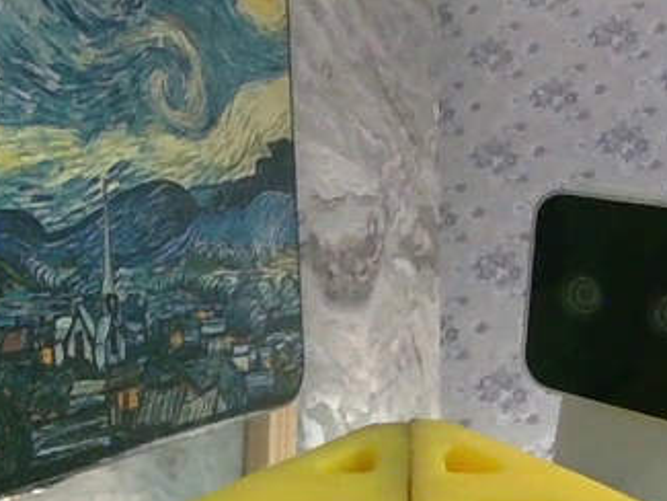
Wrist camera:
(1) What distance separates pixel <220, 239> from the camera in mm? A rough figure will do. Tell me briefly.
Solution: Roughly 253 mm from the viewpoint.
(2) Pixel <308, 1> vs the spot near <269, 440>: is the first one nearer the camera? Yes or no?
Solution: no
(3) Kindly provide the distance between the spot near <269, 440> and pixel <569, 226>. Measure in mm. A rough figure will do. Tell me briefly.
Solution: About 291 mm apart.
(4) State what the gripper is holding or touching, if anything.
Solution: Nothing visible
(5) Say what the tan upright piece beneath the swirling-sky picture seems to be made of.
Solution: Wood
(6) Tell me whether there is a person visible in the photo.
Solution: No, there is no person in view.
